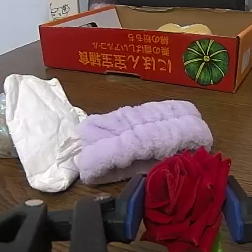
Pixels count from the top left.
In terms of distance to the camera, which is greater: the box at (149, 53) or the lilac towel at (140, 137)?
box
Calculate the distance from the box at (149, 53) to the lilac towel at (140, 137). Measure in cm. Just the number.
20.6
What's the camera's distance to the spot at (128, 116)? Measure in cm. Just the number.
23.9
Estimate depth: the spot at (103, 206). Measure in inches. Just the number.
4.0
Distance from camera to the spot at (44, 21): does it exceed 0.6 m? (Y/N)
Y
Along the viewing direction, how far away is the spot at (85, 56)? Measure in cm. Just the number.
45.7
